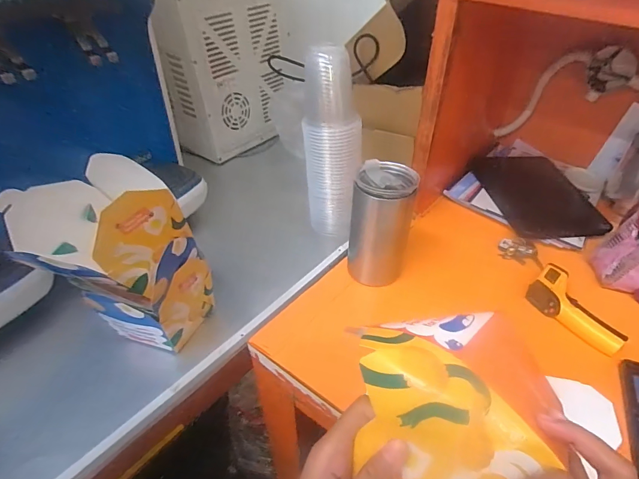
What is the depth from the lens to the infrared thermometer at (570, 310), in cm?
53.9
